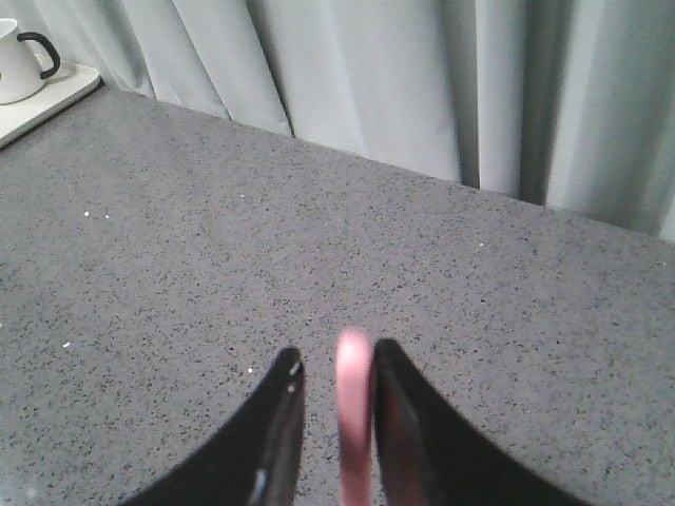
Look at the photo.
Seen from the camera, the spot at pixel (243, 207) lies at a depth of 49.8 centimeters.
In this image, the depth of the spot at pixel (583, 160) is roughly 40.4 centimeters.
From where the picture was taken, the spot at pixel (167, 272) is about 45.2 centimeters away.
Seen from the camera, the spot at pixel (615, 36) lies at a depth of 33.2 centimeters.
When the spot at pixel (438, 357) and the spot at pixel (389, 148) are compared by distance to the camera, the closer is the spot at pixel (438, 357).
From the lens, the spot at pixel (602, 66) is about 34.7 centimeters away.
